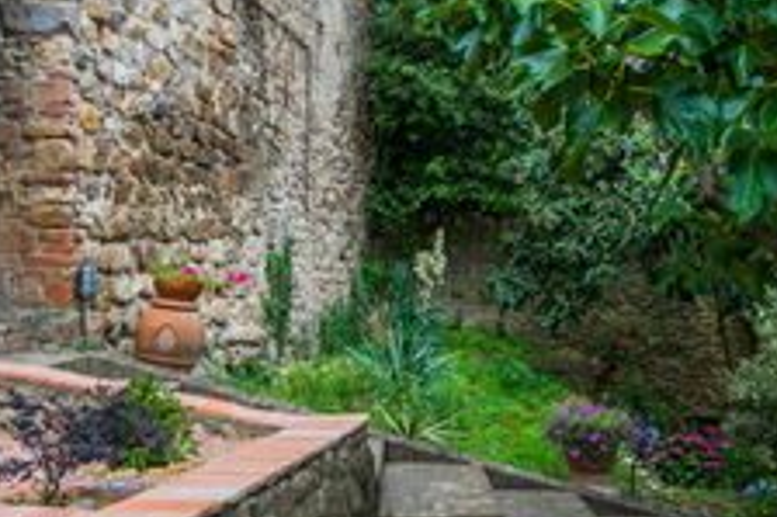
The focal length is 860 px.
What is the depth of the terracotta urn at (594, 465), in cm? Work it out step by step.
Opposite edges: (565, 459), (614, 468)
Physical size ≈ 30.0 cm
Size in pixels = √((614 - 565)² + (468 - 459)²) = 50 px
Distance = focal length × physical size / size in pixels = 860 × 30.0 / 50 = 516.0 cm
